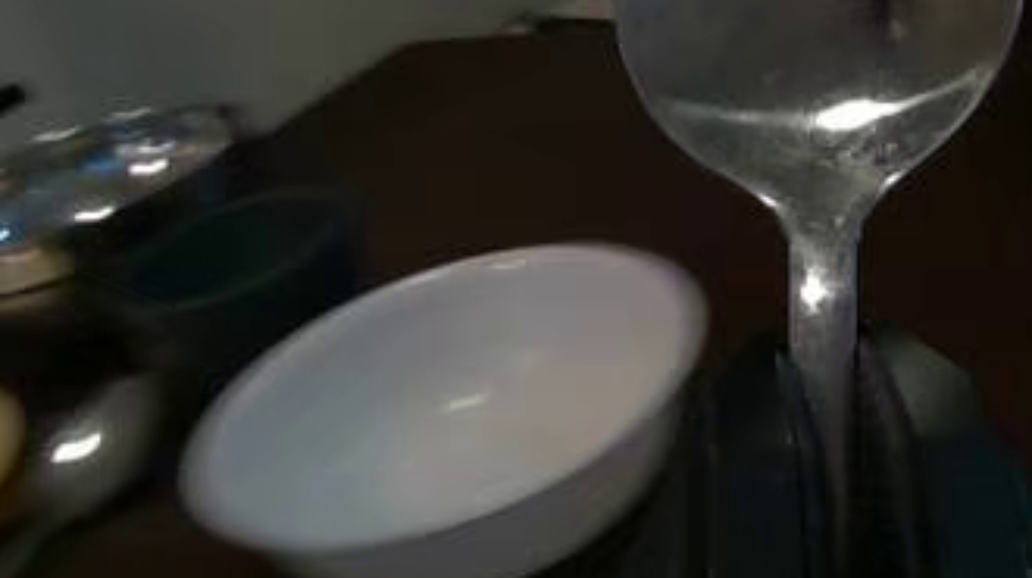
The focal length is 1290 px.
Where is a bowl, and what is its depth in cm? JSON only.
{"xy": [470, 420], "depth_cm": 43.8}
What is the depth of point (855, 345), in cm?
10.7
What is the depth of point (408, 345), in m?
0.446
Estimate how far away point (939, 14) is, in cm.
12.6
